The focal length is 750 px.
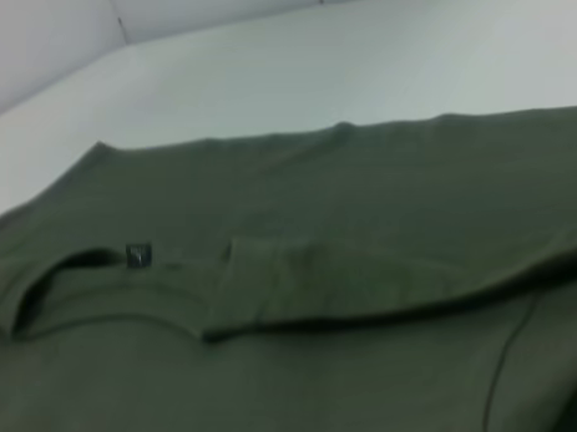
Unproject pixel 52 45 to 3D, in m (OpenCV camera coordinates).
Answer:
(-0.372, -0.270, 1.188)

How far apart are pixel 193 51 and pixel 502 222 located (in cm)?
75.8

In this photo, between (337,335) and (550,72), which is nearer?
(337,335)

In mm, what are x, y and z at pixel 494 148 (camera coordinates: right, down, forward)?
(134, -44, 498)

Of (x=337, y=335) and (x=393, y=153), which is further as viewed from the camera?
(x=393, y=153)

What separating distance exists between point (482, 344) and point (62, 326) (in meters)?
0.251

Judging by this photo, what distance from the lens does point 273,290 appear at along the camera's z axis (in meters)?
0.406

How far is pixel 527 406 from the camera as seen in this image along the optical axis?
28.2 cm

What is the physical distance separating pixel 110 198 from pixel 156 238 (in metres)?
0.124

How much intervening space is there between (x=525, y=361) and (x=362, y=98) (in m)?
0.403

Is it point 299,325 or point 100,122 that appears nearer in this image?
point 299,325

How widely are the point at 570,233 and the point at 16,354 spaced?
0.309m

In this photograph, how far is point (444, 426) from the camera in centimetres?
28.6

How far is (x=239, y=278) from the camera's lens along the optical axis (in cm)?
42.9

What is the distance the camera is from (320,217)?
48.2cm

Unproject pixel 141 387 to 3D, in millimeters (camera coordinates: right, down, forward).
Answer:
(-71, 83, 367)

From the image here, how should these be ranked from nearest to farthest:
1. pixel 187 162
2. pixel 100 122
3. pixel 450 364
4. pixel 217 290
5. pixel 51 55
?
pixel 450 364 < pixel 217 290 < pixel 187 162 < pixel 100 122 < pixel 51 55

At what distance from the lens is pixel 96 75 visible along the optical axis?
44.98 inches

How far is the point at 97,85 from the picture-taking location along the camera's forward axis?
3.536 ft

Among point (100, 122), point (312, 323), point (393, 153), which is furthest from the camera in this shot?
point (100, 122)

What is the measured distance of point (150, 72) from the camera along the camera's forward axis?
1.046m

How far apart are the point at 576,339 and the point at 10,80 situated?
100.5 centimetres

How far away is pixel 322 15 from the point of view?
1.027 meters
